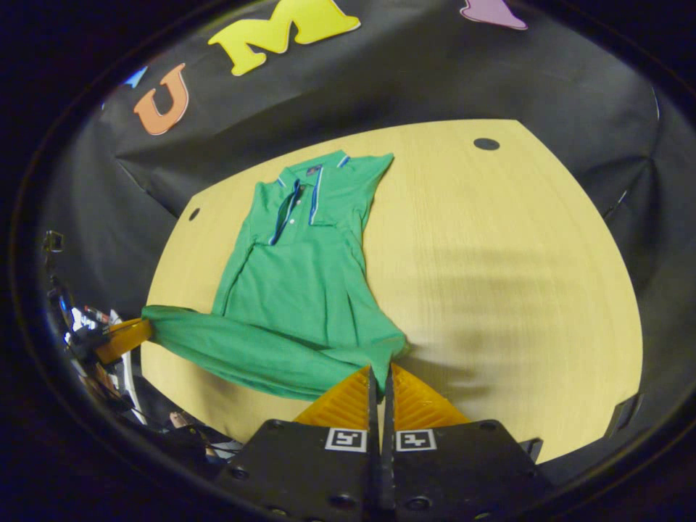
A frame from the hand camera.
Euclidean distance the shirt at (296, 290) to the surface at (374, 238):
13.9 cm
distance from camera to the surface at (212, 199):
65.2 cm
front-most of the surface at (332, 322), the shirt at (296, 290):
the surface at (332, 322)
